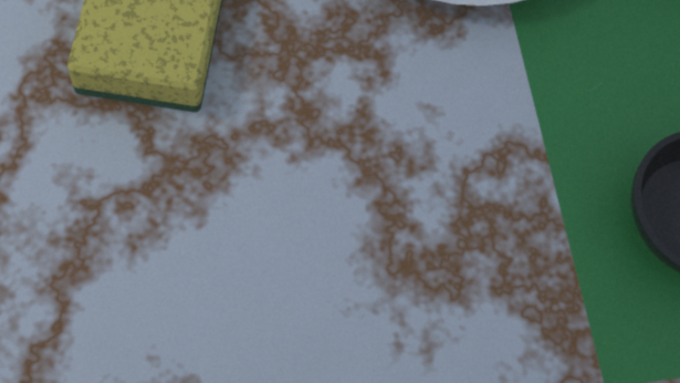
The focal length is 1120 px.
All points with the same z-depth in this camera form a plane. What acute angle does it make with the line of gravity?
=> Roughly 69 deg.
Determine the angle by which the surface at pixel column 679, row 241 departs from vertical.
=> Roughly 90 deg.
